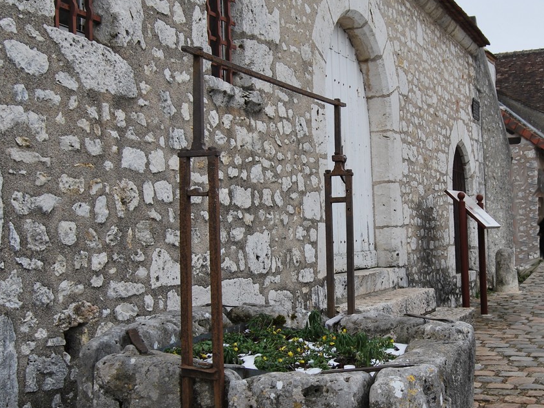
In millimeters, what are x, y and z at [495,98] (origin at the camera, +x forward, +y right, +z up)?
(12970, 4214, 2000)

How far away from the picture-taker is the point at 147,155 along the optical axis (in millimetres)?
4010

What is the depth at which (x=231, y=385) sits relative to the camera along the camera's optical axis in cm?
269

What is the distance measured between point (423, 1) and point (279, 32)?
13.4ft

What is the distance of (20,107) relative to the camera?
3302 millimetres

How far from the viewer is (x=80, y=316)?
3496mm

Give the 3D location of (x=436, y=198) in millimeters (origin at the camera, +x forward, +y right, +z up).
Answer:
(9096, 2158, 81)

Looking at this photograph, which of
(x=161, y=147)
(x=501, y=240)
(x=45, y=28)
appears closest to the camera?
(x=45, y=28)

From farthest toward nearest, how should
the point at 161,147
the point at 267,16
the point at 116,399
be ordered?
the point at 267,16, the point at 161,147, the point at 116,399

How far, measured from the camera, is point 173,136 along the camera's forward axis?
423 centimetres

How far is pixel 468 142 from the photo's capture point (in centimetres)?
1079

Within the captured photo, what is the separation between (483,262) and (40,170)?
7.12m

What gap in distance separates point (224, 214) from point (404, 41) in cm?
462

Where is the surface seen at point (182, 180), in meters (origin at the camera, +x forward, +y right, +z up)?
(2.84, -0.35, 0.09)

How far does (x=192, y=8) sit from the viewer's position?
4.49 m

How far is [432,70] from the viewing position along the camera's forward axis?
9.30 m

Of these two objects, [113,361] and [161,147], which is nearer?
[113,361]

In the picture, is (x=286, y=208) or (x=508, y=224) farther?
(x=508, y=224)

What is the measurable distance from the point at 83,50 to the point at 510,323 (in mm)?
6399

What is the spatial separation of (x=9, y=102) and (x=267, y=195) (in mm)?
2217

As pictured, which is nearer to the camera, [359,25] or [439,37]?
[359,25]

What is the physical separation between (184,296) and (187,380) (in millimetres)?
329

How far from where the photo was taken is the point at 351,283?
14.0 ft
